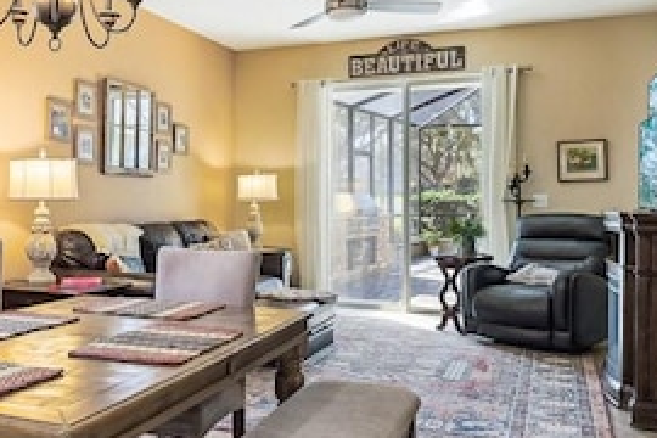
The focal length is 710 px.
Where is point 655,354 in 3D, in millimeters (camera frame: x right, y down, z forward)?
(1568, 658, 3907)

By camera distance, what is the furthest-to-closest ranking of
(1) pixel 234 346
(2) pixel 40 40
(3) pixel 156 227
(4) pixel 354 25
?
1. (4) pixel 354 25
2. (3) pixel 156 227
3. (2) pixel 40 40
4. (1) pixel 234 346

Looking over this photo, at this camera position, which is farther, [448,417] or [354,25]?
[354,25]

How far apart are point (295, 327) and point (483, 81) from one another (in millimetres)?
5164

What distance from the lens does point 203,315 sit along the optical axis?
2562mm

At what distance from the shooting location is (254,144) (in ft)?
25.7

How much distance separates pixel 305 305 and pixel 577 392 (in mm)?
1727

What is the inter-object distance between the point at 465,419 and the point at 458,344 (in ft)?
6.32

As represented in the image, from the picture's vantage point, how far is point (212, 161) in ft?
24.4

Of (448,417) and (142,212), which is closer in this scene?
(448,417)

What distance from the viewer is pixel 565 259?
611 cm

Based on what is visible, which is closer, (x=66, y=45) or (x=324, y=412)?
(x=324, y=412)

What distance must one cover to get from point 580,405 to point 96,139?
3730 millimetres

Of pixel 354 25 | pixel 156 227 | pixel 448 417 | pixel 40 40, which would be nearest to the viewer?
pixel 448 417

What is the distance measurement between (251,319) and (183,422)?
1.37 ft

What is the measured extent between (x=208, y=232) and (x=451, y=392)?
9.37 ft

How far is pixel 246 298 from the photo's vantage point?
9.36 ft

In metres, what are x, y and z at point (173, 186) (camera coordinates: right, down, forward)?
(-1.49, -0.32, 6.63)

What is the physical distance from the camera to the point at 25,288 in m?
4.00

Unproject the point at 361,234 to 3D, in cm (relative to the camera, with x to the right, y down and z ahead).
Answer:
(29, 16, 780)

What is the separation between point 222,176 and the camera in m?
7.70

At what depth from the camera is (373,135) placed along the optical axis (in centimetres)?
775

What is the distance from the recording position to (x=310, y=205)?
7626 millimetres
